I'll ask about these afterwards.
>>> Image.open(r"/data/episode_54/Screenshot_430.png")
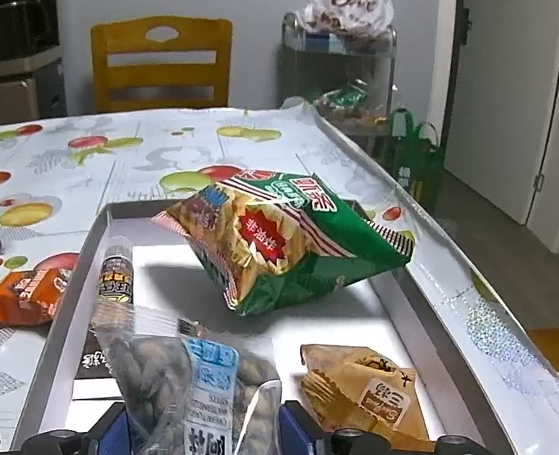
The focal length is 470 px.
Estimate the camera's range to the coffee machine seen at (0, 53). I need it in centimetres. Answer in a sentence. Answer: It's about 119.1 centimetres away.
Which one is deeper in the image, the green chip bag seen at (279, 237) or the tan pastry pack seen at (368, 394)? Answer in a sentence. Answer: The green chip bag is the more distant one.
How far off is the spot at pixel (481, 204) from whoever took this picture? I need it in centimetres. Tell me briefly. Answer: 250.1 centimetres.
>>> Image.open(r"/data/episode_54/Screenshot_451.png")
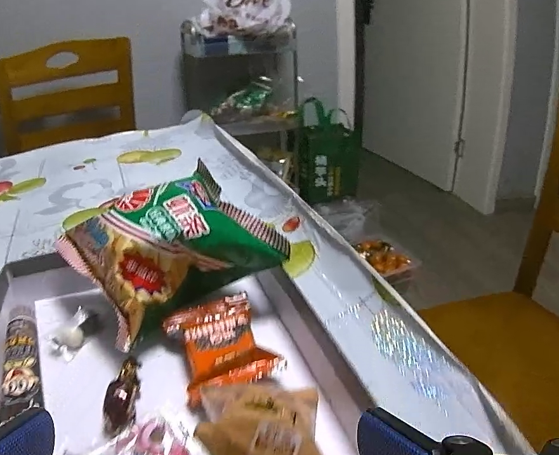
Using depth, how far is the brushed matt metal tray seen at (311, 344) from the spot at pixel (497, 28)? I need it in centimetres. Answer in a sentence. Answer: That's roughly 218.9 centimetres.
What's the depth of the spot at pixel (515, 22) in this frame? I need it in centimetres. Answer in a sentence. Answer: I'd estimate 184.9 centimetres.
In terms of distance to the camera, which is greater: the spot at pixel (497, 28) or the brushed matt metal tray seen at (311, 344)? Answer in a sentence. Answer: The more distant is the spot at pixel (497, 28).
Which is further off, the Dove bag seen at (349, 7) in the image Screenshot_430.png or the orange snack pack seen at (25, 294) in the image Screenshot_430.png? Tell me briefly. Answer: The Dove bag, by depth.
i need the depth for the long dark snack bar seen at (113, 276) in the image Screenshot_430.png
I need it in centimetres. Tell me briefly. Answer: About 27.6 centimetres from the camera.
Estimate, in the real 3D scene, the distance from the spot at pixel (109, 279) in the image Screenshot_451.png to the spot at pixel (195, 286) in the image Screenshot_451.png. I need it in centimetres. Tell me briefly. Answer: Just about 5.5 centimetres.
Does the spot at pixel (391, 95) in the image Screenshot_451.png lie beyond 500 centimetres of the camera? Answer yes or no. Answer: no
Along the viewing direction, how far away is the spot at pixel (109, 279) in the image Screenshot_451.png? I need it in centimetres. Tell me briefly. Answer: Around 26.2 centimetres.
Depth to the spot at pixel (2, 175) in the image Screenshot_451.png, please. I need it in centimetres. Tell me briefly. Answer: About 60.1 centimetres from the camera.
